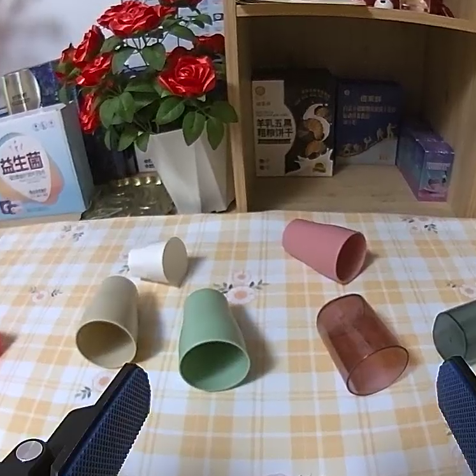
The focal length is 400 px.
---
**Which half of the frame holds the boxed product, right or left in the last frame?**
right

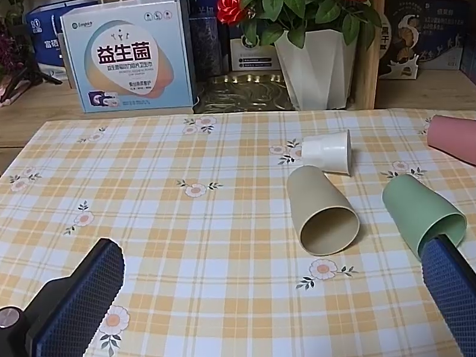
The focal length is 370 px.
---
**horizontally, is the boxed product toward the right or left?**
left

